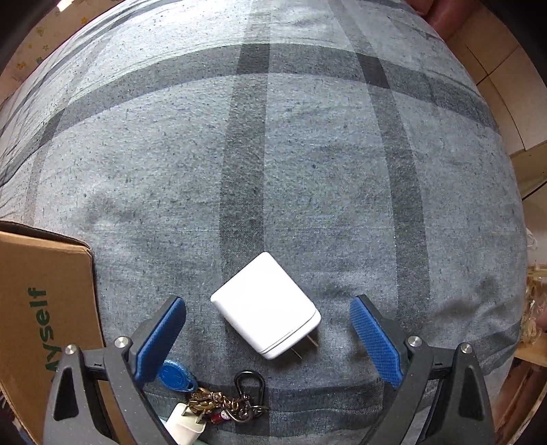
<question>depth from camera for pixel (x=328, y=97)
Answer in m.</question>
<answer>roughly 0.14 m</answer>
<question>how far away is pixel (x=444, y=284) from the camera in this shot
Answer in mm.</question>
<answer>roughly 116 mm</answer>
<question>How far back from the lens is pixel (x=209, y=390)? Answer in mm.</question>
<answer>roughly 120 mm</answer>
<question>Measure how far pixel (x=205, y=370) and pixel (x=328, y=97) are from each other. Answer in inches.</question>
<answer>roughly 9 in</answer>
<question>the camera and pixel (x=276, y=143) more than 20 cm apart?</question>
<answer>nope</answer>
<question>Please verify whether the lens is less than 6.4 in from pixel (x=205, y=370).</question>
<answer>yep</answer>
